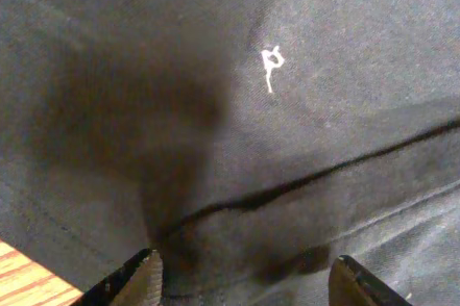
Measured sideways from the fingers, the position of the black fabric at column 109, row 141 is 4.6 centimeters to the left.
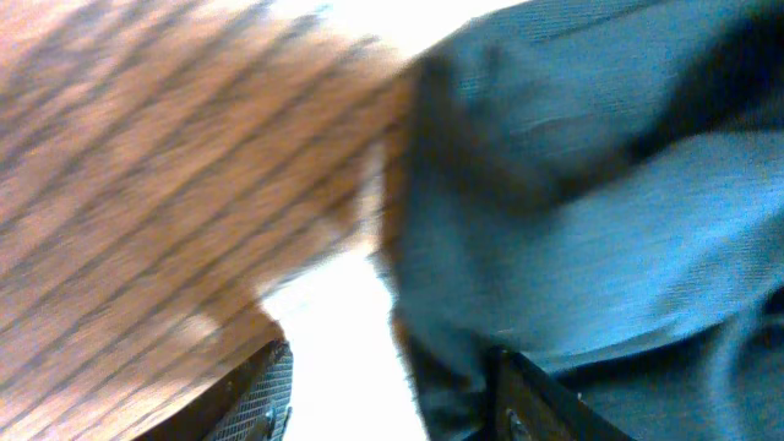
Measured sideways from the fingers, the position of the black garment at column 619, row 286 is 5.4 centimeters to the right.
